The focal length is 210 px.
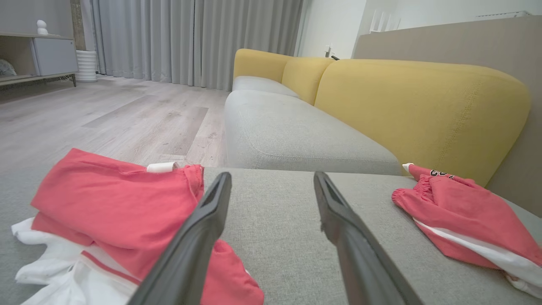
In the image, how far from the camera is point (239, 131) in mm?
765

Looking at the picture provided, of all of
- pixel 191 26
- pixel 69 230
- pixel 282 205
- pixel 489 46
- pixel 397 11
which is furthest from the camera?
pixel 191 26

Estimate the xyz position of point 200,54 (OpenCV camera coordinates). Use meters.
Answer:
(-1.061, -1.626, 3.095)

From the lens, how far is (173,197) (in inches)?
6.85

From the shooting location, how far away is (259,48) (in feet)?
10.511

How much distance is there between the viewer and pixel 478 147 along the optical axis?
62.5 centimetres

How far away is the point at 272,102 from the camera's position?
3.507 feet

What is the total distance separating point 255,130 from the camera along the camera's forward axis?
700 mm

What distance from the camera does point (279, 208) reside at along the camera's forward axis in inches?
11.28

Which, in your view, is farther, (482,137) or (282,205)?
(482,137)

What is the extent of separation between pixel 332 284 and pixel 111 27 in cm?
391.5

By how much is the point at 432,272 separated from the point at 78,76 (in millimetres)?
3313

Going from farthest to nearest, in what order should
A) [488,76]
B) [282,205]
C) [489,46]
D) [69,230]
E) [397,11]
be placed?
[397,11] > [489,46] > [488,76] > [282,205] > [69,230]

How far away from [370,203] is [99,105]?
216.1 cm

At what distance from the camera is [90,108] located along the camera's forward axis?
1.613 metres

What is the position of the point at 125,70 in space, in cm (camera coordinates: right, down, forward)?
(-213.8, -135.6, 297.9)

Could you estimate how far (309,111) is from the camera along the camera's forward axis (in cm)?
105.9

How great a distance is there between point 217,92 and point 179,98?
0.820 metres

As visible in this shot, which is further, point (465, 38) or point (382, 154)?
point (465, 38)

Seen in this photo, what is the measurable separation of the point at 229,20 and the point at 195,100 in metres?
1.484

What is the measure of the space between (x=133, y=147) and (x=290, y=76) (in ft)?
5.612

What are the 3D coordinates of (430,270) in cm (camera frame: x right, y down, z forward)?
(18.1, 12.3, 22.8)

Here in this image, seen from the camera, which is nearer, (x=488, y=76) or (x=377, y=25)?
(x=488, y=76)
